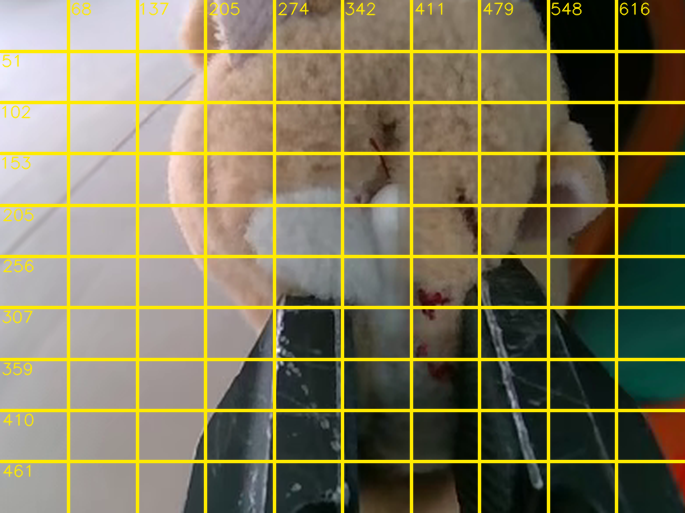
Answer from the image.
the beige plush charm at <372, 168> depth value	0.077 m
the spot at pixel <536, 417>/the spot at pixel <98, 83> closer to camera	the spot at pixel <536, 417>
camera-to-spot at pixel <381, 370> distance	0.079 m
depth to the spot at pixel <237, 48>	0.079 m
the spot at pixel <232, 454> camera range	0.063 m
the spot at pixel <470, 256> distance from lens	0.076 m
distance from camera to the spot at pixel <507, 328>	0.071 m
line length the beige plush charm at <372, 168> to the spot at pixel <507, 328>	0.022 m
